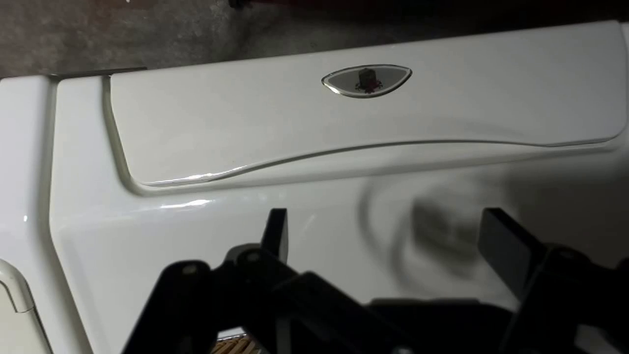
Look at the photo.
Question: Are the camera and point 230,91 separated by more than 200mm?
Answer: yep

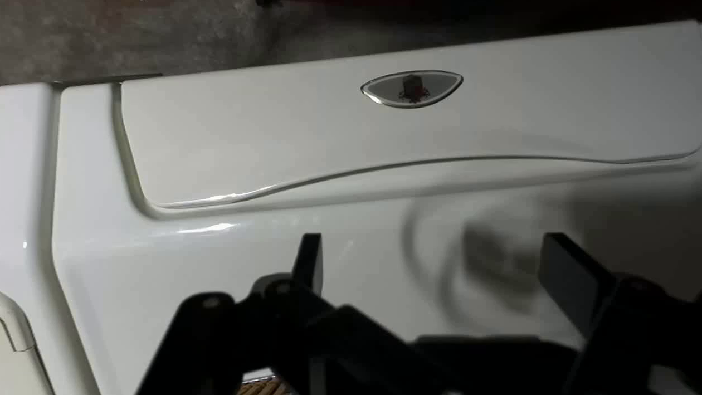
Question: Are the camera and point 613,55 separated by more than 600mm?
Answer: nope

